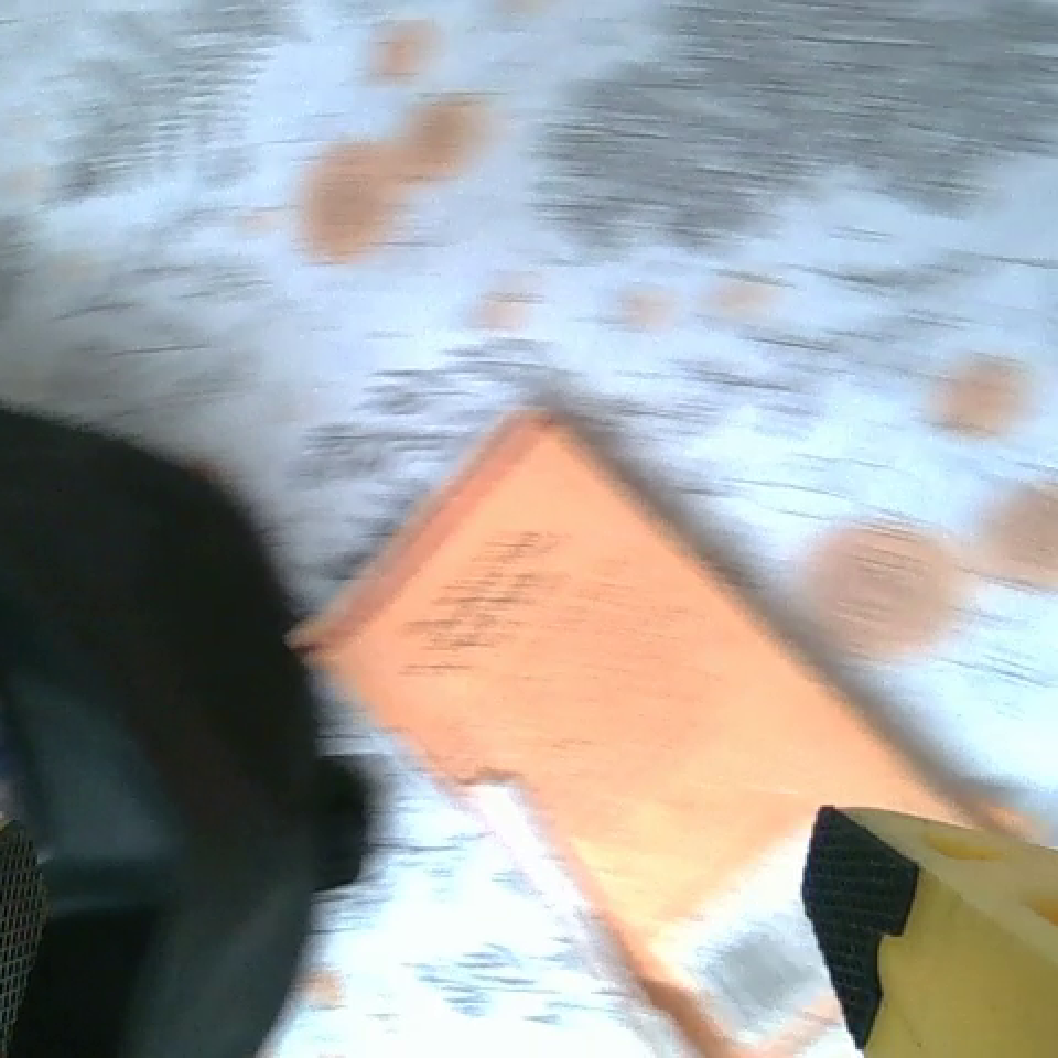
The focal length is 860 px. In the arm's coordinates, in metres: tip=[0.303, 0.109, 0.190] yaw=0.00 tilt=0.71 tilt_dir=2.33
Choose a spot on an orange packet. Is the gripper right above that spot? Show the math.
Orange packet: pixel (649, 686)
Where the gripper would land: (718, 686)
Error right in the picture ≈ -0.019 m
Error up in the picture ≈ 0.000 m
Picture right, in the arm's axes = (cos(yaw), sin(yaw)) = (cos(0.00), sin(0.00)) = (1.000, 0.000)
Picture up, in the arm's axes = (-sin(yaw), cos(yaw)) = (0.000, 1.000)
Move = error right · picture right + error up · picture up = -0.019 · (1.000, 0.000) + 0.000 · (0.000, 1.000) = (-0.019, 0.000) m
Target = tip + move = (0.303, 0.109) + (-0.019, 0.000) = (0.284, 0.109) m
Length of the move = √((-0.019)² + 0.000²) = 0.019 m
Lined up (within 0.02 m)? 0.019 < 0.02, so yes
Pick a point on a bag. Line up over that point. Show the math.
Bag: pixel (78, 640)
Where the gripper would land: (718, 686)
Error right in the picture ≈ -0.153 m
Error up in the picture ≈ 0.015 m
Picture right, in the arm's axes = (cos(yaw), sin(yaw)) = (cos(0.00), sin(0.00)) = (1.000, 0.000)
Picture up, in the arm's axes = (-sin(yaw), cos(yaw)) = (0.000, 1.000)
Move = error right · picture right + error up · picture up = -0.153 · (1.000, 0.000) + 0.015 · (0.000, 1.000) = (-0.153, 0.015) m
Target = tip + move = (0.303, 0.109) + (-0.153, 0.015) = (0.150, 0.124) m
Length of the move = √((-0.153)² + 0.015²) = 0.154 m
Already lined up (within 0.02 m)? 0.154 ≥ 0.02, so no
